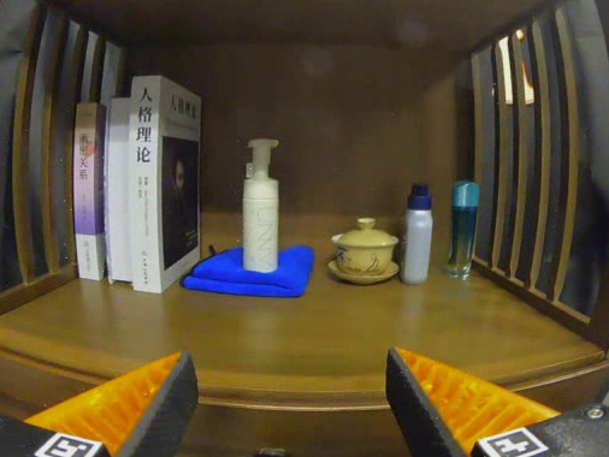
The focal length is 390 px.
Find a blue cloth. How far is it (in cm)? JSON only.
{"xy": [249, 283], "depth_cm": 42.4}
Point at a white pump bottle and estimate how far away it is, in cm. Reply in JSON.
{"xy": [260, 205], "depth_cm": 46.5}
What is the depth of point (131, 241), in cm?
40.2
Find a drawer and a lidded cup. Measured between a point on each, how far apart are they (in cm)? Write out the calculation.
Drawer: pixel (287, 440), depth ~ 21.6 cm
Lidded cup: pixel (365, 249), depth ~ 44.9 cm
Gap across the image ~ 14.7 cm
Depth gap = 44.9 - 21.6 = 23.3 cm
Straight-line distance = sqrt(gap across the image**2 + depth gap**2) = sqrt(14.7**2 + 23.3**2) = 27.5 cm
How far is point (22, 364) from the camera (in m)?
0.22
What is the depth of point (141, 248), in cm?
40.2
